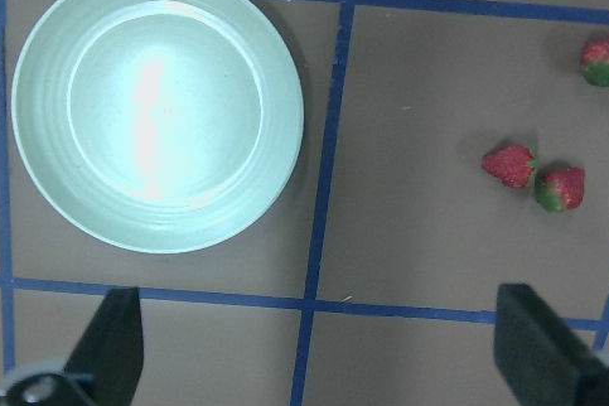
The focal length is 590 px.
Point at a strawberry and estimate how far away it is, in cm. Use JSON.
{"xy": [608, 58], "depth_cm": 38.5}
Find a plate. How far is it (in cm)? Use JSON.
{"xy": [159, 106], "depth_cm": 41.5}
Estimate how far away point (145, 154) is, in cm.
42.5
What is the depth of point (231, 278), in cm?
46.0
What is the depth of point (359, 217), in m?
0.446
